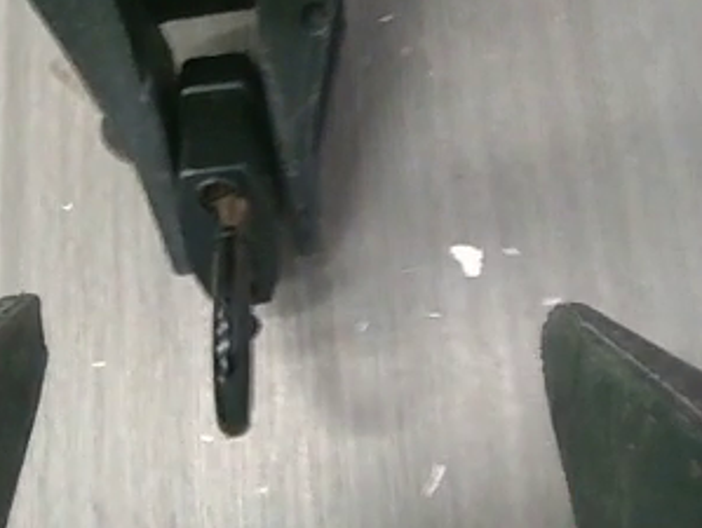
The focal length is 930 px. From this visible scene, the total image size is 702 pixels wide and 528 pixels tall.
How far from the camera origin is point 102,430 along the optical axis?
0.972 ft

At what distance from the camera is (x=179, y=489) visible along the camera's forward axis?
0.944 ft

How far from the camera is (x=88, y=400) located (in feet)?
0.981

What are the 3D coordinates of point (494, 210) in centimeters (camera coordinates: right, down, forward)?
(4.3, -1.7, 28.2)

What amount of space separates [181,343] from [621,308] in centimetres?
13.5

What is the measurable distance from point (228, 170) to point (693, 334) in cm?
13.8

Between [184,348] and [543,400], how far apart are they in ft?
0.367

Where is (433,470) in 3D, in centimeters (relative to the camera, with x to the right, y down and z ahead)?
(2.4, 6.0, 27.3)

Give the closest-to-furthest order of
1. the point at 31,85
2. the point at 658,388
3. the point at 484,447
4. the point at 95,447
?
the point at 658,388 → the point at 484,447 → the point at 95,447 → the point at 31,85

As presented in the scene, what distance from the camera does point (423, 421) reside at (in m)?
0.276

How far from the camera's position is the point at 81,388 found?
0.300 metres

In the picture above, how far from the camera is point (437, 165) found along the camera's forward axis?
0.288 m

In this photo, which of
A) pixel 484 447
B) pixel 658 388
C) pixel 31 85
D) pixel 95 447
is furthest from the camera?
pixel 31 85

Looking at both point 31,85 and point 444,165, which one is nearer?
point 444,165

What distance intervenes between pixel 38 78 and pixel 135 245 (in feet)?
0.246

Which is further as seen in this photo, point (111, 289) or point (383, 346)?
point (111, 289)

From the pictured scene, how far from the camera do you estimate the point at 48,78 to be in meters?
0.322

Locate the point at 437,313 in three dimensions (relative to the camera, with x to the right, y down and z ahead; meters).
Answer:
(0.026, 0.014, 0.280)

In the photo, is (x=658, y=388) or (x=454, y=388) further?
(x=454, y=388)

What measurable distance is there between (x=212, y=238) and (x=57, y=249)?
9.4cm

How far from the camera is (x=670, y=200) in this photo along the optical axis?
27.1cm

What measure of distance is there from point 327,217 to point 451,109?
0.052 meters

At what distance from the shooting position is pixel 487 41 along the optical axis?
291mm
